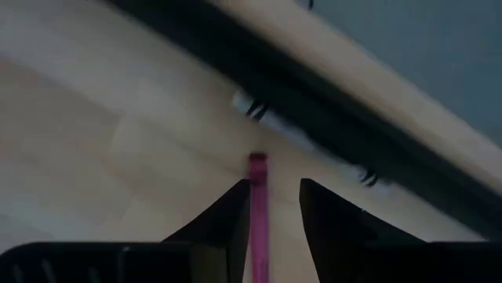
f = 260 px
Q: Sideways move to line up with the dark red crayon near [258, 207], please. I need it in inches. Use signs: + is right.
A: -0.3
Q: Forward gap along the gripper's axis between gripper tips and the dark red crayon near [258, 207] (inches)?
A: 0.4
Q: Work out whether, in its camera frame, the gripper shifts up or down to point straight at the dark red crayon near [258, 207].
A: down
